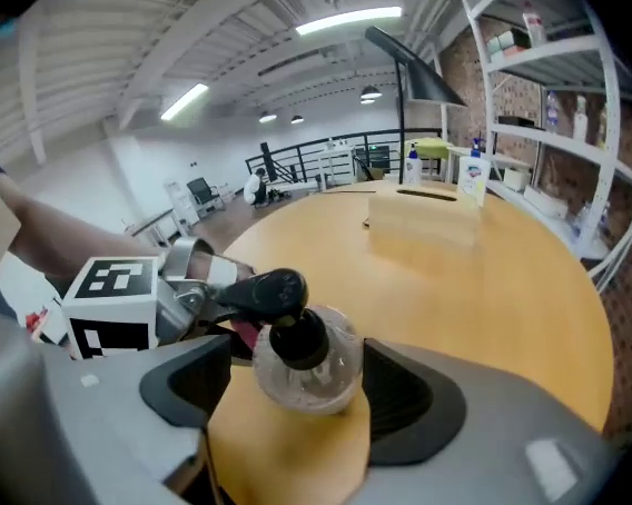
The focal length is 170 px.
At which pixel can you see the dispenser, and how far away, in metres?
(303, 362), 0.091 metres

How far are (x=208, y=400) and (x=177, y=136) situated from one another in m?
4.866

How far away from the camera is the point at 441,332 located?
18.2 cm

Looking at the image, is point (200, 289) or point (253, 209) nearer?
point (200, 289)

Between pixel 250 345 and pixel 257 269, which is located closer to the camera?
pixel 250 345

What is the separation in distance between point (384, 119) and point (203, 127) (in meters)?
4.757

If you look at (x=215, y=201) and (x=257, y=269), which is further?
(x=215, y=201)

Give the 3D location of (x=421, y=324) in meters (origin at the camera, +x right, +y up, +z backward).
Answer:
(0.142, -0.094, -0.198)

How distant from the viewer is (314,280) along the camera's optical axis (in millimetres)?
300

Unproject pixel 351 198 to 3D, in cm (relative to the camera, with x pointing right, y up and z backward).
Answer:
(12.6, 19.2, -58.6)

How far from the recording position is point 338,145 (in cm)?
239.1

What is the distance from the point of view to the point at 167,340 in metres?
0.077

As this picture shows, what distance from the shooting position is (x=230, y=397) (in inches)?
5.91

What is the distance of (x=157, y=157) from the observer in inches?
93.31

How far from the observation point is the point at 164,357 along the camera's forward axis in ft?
0.174

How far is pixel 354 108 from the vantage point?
3.798 meters

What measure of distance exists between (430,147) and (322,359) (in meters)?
2.453

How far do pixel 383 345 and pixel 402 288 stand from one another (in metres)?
0.186
